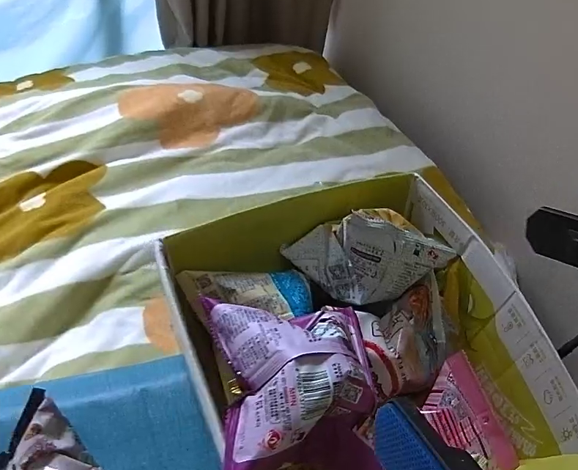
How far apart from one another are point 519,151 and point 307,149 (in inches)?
18.65

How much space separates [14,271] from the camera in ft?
1.98

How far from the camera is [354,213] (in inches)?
13.02

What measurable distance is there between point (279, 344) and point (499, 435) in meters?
0.22

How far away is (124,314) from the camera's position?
59.4cm

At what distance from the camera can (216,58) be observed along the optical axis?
3.889ft

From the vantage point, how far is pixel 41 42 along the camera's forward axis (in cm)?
117.5

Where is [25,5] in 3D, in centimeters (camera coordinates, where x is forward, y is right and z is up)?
(107.7, -75.0, 72.9)

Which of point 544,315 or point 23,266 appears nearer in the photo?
point 23,266

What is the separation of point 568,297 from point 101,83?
3.754 ft

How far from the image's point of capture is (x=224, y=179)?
0.83m

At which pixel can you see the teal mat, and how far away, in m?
(143, 409), 0.353 m

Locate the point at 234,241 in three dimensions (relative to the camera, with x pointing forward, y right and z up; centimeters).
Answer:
(35.3, -4.3, -0.5)

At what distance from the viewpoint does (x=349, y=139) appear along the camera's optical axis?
98.2 cm

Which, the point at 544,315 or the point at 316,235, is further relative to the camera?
the point at 544,315

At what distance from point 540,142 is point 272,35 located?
3.211 ft

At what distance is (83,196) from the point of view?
0.73m

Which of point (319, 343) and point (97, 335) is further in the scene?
point (97, 335)
